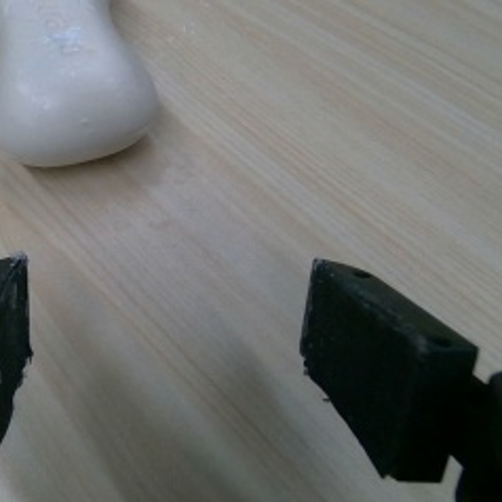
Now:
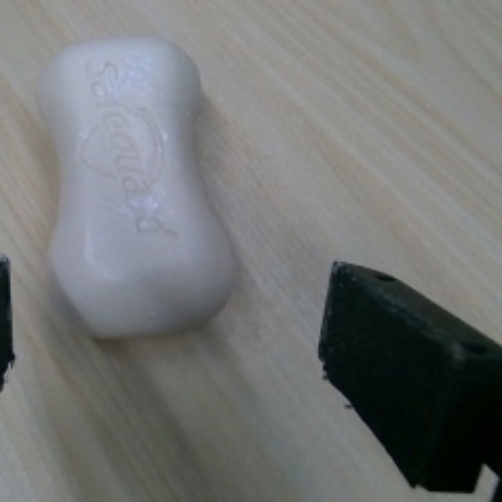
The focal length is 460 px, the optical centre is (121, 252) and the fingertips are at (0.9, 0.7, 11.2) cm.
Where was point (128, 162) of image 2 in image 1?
[49, 10]
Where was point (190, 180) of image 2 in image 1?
[105, 19]
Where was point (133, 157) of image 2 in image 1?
[53, 6]
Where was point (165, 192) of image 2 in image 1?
[83, 25]
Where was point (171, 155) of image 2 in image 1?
[87, 2]
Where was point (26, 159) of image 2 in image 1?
out of view
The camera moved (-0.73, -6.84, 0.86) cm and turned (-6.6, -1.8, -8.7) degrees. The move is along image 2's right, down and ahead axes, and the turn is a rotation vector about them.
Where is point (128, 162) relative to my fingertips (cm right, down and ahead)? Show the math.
Same point in image 1: (49, 10)
Lens distortion: small
Without the rotation = (49, 10) rotated by (6.6, 1.8, 8.7) degrees = (103, -69)
Disparity in y = -69 - 162 = -231 px
Pixels from centre = -69 - 252 = -321 px
Depth = (focal length * move down - pixels from centre * move ahead) / disparity = (460 * (-6.84) - (-321) * 0.86) / (-231) = (-3146.4 - (-276.06)) / (-231) = -2870.34 / (-231) = 12.4 cm
Right of the camera = (x - centre x) * depth / focal length = (128 - 121) * 12.4 / 460 = 0.2 cm
Down from the camera = (y - centre y) * depth / focal length = (162 - 252) * 12.4 / 460 = -2.4 cm
Offset = (right, down, depth) - fingertips = (0.2, -2.4, 12.4) - (0.9, 0.7, 11.2) = (-0.7, -3.1, 1.2) cm
Would closing now pinch that exact spot? no
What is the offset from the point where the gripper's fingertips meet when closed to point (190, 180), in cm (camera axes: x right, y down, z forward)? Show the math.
Same point in image 1: (105, 19)
Lens distortion: small
Without the rotation = (105, 19) rotated by (6.6, 1.8, 8.7) degrees = (161, -51)
Disparity in y = -51 - 180 = -231 px
Pixels from centre = -51 - 252 = -303 px
Depth = (focal length * move down - pixels from centre * move ahead) / disparity = (460 * (-6.84) - (-303) * 0.86) / (-231) = (-3146.4 - (-260.58)) / (-231) = -2885.82 / (-231) = 12.5 cm
Right of the camera = (x - centre x) * depth / focal length = (190 - 121) * 12.5 / 460 = 1.9 cm
Down from the camera = (y - centre y) * depth / focal length = (180 - 252) * 12.5 / 460 = -2.0 cm
Offset = (right, down, depth) - fingertips = (1.9, -2.0, 12.5) - (0.9, 0.7, 11.2) = (1.0, -2.7, 1.3) cm
Would closing now pinch that exact spot? no
